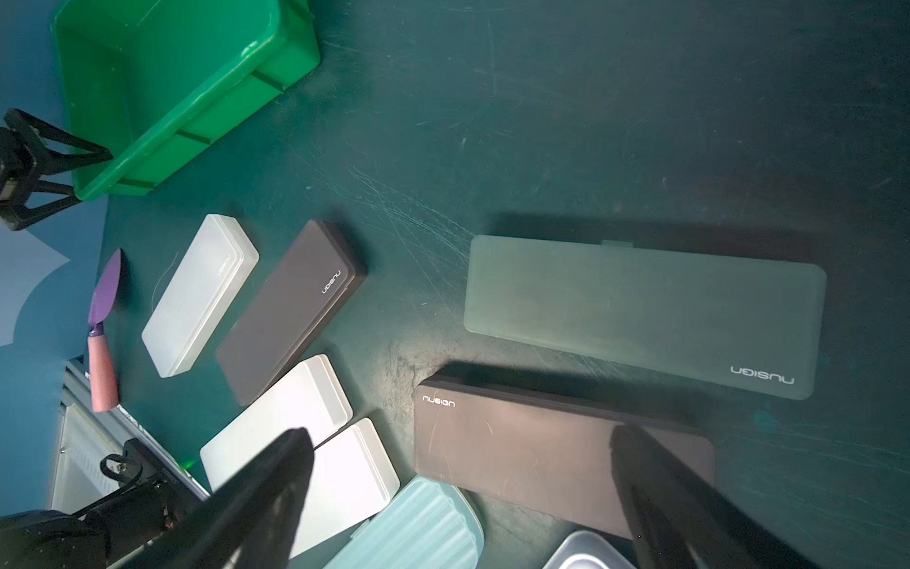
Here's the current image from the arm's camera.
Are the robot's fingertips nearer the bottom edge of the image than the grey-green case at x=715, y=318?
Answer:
yes
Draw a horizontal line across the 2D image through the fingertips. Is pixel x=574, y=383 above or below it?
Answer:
above
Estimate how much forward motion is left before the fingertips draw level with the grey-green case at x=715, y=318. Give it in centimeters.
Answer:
9.1 centimeters
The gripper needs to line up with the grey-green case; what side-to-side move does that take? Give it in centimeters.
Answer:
14.9 centimeters to the right
